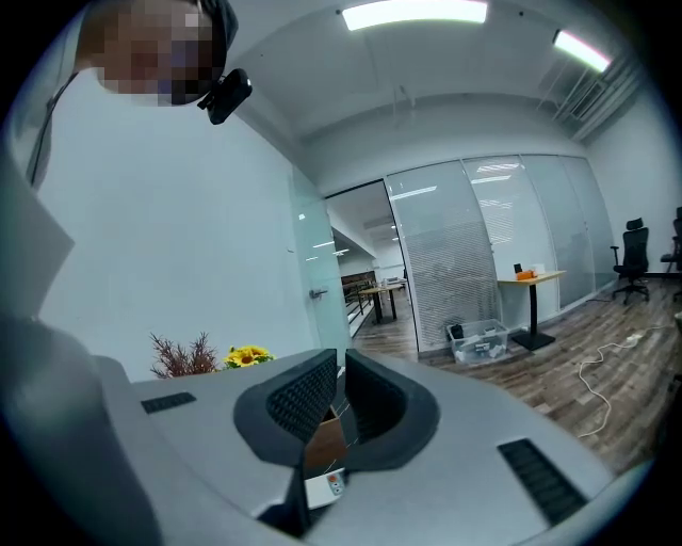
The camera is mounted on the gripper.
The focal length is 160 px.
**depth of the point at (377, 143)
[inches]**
76.9 in

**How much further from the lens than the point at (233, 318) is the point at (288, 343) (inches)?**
13.6 in

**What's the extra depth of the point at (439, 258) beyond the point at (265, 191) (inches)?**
21.8 in

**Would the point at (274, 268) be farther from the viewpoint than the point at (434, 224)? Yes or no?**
no

